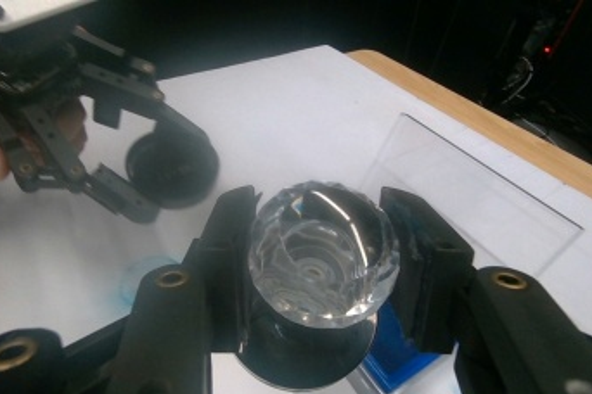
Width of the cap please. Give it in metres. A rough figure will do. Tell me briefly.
Around 0.05 m across.

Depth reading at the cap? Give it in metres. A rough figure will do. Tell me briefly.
0.22 m, roughly.

